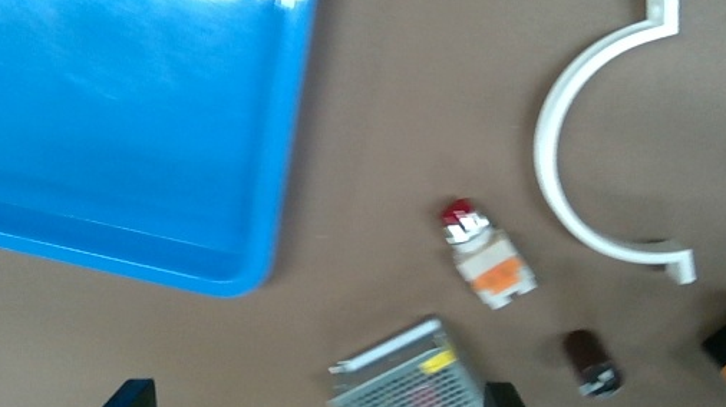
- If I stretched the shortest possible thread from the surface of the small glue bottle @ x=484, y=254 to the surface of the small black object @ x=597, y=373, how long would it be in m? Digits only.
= 0.061
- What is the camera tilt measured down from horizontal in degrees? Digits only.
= 72
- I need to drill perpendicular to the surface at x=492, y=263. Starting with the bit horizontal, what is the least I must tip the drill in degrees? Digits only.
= 88
